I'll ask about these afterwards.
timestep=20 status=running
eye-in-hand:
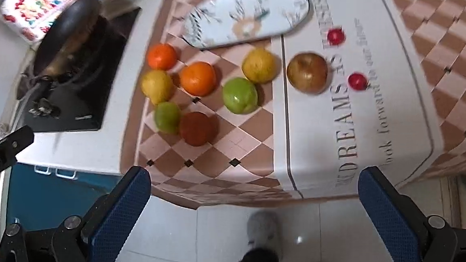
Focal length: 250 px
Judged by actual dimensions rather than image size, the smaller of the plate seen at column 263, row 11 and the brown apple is the brown apple.
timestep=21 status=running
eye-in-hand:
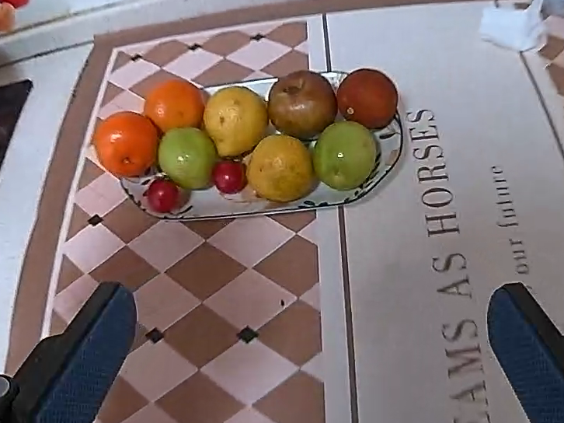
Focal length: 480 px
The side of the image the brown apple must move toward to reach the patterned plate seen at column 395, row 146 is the right.
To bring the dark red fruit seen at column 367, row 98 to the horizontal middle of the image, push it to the left.
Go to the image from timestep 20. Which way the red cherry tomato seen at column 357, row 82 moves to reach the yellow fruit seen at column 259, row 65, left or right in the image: left.
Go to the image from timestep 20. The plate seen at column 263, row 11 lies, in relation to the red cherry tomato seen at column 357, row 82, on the left side of it in the image.
